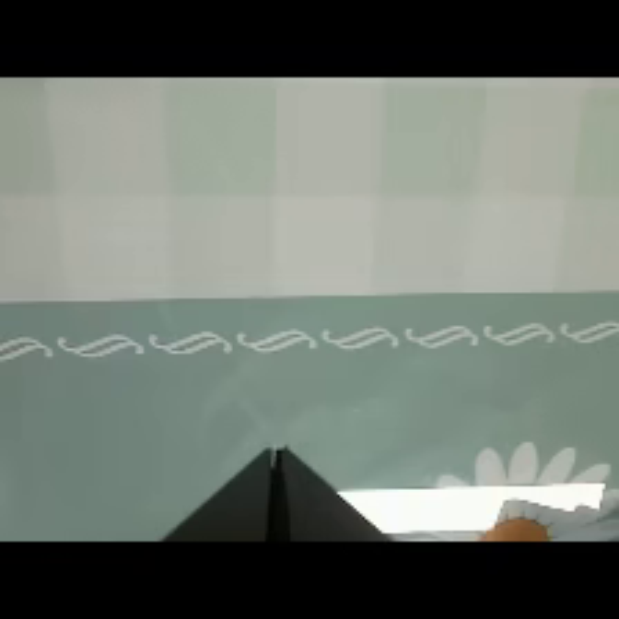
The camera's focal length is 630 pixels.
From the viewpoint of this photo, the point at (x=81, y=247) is 256 millimeters away.
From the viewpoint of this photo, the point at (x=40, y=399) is 275 millimeters away.
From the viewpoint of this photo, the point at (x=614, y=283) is 292 millimeters away.
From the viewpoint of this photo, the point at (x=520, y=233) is 277 millimeters away.
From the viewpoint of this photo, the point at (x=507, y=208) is 273 millimeters away.
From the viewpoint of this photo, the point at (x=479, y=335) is 291 millimeters away.
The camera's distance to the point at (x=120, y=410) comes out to 282 millimeters.
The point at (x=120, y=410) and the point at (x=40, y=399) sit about 34 millimeters from each other.
